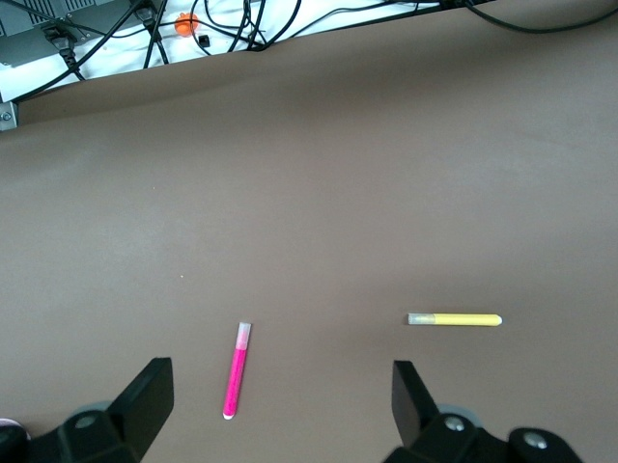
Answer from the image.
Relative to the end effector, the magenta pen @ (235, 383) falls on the left.
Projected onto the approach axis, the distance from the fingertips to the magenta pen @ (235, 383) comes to 336 mm.
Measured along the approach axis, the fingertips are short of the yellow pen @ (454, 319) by 360 mm.
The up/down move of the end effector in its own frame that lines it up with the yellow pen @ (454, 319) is 108 mm down.
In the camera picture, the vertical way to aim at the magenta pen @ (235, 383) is down.
